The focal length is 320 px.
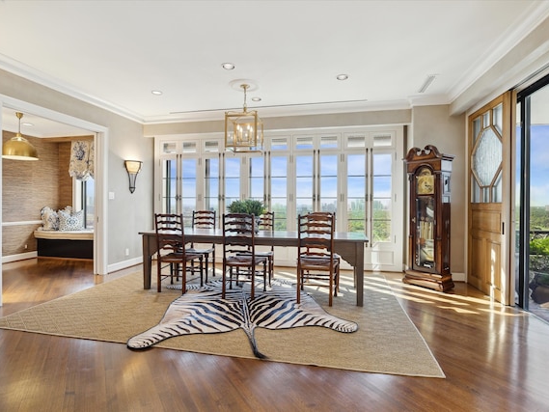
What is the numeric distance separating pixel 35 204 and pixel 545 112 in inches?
352

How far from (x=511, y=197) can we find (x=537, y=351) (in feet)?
5.76

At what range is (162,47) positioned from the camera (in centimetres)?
338

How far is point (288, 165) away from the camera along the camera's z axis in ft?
19.4

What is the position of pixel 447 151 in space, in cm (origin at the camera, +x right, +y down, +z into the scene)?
(266, -83, 490)

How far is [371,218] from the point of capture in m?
5.56

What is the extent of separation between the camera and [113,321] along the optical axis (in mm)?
3121

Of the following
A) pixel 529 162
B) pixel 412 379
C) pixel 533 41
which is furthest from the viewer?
pixel 529 162

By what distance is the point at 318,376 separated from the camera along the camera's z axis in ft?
7.03

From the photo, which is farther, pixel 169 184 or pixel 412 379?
pixel 169 184

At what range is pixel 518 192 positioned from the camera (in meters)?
3.60

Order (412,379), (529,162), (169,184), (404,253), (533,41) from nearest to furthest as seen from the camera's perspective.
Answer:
(412,379)
(533,41)
(529,162)
(404,253)
(169,184)

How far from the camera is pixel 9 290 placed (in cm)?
425

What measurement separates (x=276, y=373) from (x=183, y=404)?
2.08ft

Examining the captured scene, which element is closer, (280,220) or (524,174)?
(524,174)

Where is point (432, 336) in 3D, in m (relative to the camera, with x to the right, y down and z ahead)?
(1.39, 1.15, 2.80)

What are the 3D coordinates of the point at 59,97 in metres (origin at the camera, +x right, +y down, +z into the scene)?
(-3.00, -1.50, 4.44)

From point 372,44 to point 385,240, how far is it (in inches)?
130

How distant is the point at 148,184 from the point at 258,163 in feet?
7.60

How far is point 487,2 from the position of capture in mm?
2593

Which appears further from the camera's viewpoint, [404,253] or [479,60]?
[404,253]

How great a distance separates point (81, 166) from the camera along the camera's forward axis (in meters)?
7.07

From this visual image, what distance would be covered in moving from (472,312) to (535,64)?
2572 millimetres
